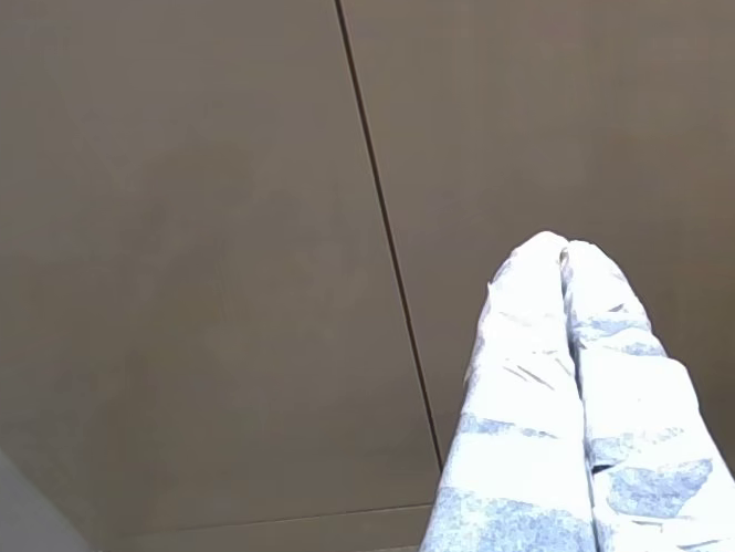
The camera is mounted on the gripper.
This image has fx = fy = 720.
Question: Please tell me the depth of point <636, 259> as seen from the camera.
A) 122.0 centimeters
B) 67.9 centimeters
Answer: B

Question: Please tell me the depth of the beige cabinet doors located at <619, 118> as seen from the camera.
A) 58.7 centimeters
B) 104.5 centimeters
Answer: A

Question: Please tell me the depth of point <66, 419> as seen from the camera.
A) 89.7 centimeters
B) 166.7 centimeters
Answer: A

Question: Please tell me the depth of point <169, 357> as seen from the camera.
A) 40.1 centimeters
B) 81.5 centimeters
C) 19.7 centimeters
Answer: B

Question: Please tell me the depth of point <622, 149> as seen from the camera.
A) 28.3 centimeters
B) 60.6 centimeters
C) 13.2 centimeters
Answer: B

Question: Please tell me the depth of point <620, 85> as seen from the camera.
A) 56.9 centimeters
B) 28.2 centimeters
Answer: A

